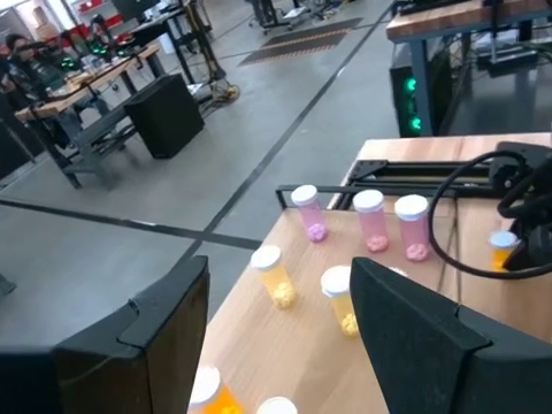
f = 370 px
The pink bottle at column 369, row 199 is on the left or the right of the end effector?
a) left b) right
b
How much distance separates the camera from the pink bottle at column 369, row 199?
a) 22.3 centimetres b) 79.3 centimetres c) 34.1 centimetres d) 52.0 centimetres
c
left or right for the white cap at column 409, row 206
a) right b) left
a
If the end effector travels 8.2 centimetres straight along where it's pointed, does it stop short of the white cap at column 409, row 206?
a) Yes b) No
a
